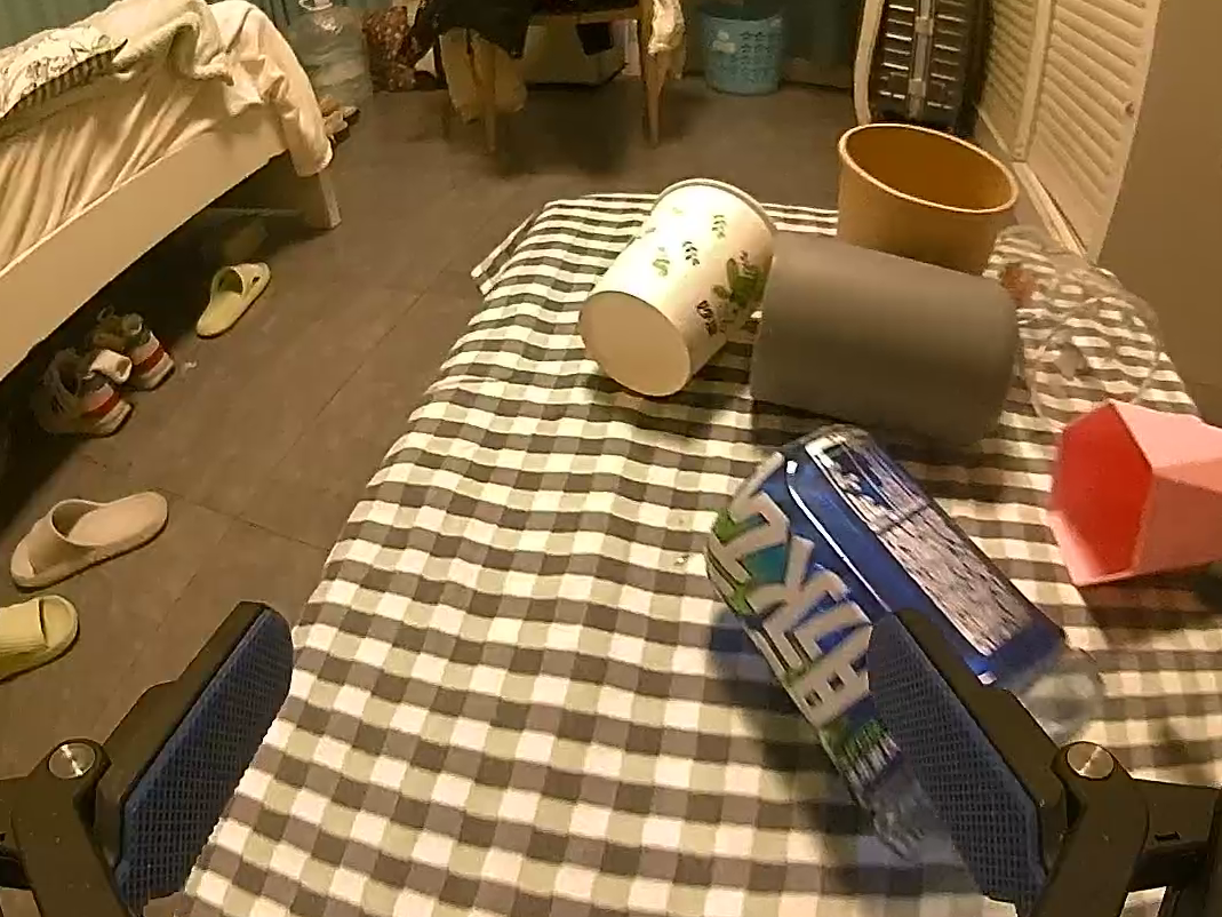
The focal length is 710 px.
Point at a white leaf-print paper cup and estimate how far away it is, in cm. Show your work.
Pixel: (677, 298)
Edge pixels: (625, 248), (737, 329)
Size in pixels = sqrt((737 - 625)**2 + (329 - 248)**2) = 138 px
Physical size ~ 5.7 cm
Distance from the camera = focal length * physical size / size in pixels = 710 * 5.7 / 138 = 29.3 cm
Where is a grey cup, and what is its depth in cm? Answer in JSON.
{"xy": [885, 339], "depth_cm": 24.1}
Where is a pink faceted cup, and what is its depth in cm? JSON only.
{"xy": [1157, 491], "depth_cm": 17.3}
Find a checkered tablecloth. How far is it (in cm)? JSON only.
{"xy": [557, 726], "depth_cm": 19.6}
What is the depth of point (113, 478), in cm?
99.8
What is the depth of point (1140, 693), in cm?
17.4
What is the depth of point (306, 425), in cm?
107.3
